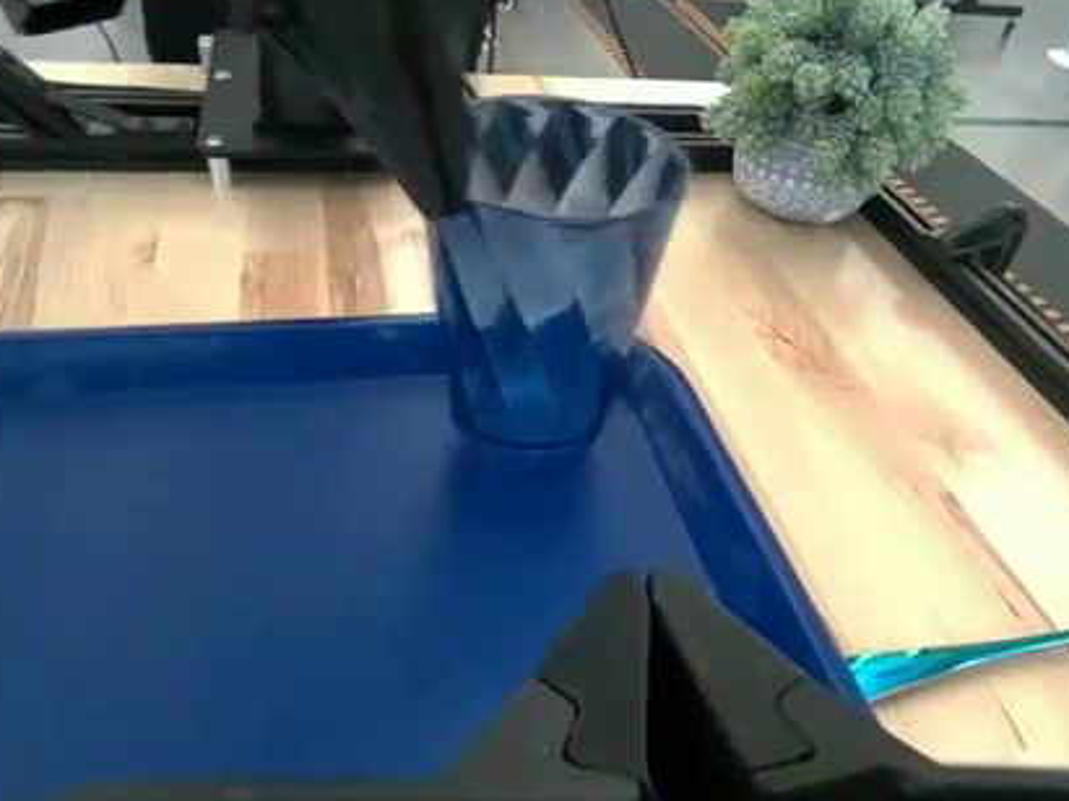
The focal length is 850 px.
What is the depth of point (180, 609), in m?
0.28
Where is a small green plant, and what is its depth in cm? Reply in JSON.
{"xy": [836, 71], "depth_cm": 46.1}
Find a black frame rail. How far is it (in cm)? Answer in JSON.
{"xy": [9, 120], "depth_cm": 49.0}
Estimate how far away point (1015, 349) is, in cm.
45.2
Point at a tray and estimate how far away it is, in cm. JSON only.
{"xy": [118, 555], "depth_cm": 29.6}
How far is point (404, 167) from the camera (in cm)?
24.6
